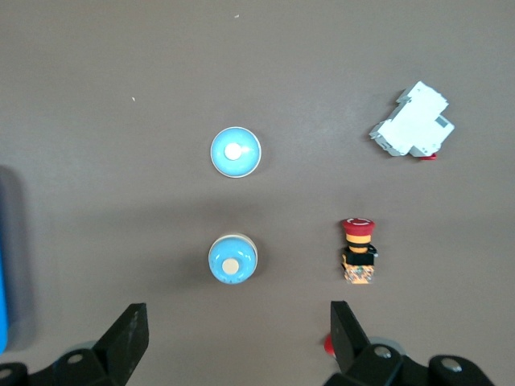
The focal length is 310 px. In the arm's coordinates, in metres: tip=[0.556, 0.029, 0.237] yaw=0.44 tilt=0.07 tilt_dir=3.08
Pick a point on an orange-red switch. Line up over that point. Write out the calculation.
Orange-red switch: pixel (357, 251)
Spot straight below the gripper: (261, 224)
Error right in the image: about 0.119 m
Error up in the image: about -0.029 m
Image right, in the arm's axes = (cos(yaw), sin(yaw)) = (cos(0.44), sin(0.44)) = (0.905, 0.426)
Image up, in the arm's axes = (-sin(yaw), cos(yaw)) = (-0.426, 0.905)
Move = error right * image right + error up * image up = 0.119 * (0.905, 0.426) + (-0.029) * (-0.426, 0.905) = (0.120, 0.024) m
Target = tip + move = (0.556, 0.029) + (0.120, 0.024) = (0.676, 0.053) m
Length of the move = sqrt(0.120^2 + 0.024^2) = 0.122 m
Lined up to begin with (within 0.02 m)? 0.122 >= 0.02, so no
